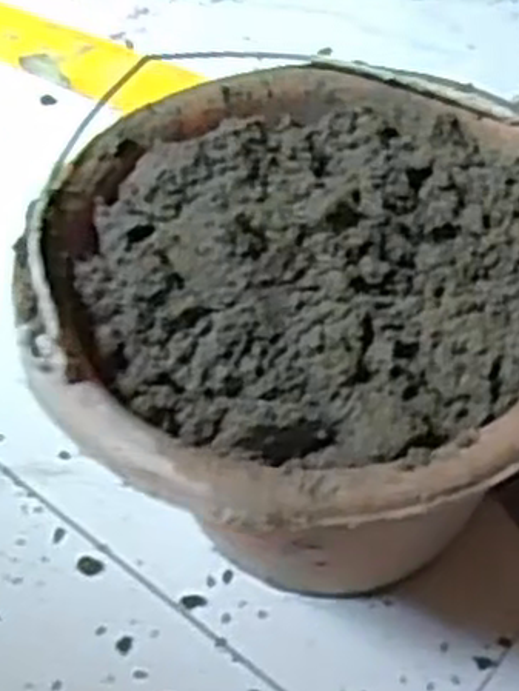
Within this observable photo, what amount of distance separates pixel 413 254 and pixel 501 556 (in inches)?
6.47

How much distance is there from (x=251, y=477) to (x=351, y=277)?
10.2cm

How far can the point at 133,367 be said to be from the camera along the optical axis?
1.496 feet

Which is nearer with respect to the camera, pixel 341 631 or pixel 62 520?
pixel 341 631

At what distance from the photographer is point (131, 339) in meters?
0.458

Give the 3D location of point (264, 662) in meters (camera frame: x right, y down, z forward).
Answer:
(0.004, 0.140, 0.524)

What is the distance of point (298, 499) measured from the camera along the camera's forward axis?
0.381 m

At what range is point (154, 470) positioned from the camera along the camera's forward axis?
1.298 ft

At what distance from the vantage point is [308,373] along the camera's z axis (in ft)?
1.443

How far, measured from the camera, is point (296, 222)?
46.4 centimetres

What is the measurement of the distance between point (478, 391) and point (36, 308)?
6.86 inches

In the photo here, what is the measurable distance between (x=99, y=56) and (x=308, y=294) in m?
0.462

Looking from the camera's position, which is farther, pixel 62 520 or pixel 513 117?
pixel 62 520

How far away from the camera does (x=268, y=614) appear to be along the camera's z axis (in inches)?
21.13

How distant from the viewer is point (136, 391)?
0.440 meters

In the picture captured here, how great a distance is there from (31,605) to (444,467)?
0.257 metres

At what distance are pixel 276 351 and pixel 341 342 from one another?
0.087 ft

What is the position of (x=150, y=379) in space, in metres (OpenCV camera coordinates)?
(-0.043, 0.012, 0.452)

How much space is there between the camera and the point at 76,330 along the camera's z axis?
0.445 meters

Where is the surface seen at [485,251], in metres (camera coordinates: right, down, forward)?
(0.096, -0.039, 0.459)
